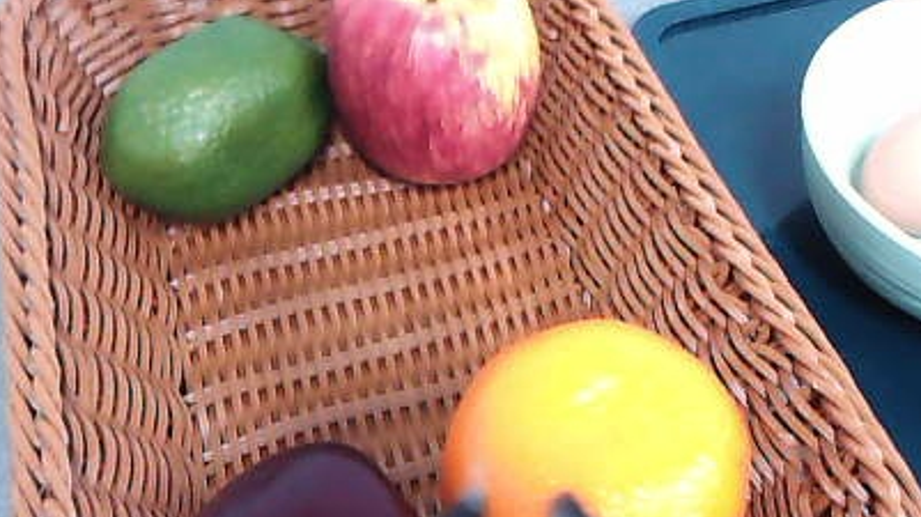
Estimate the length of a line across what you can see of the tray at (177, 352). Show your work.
Real size ≈ 19.8 cm
Edges: (9, 403), (778, 267)
Apparent size = √((778 − 9)² + (403 − 267)²) = 781 px
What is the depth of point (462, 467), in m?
0.248
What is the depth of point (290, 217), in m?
0.356
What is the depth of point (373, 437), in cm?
30.6
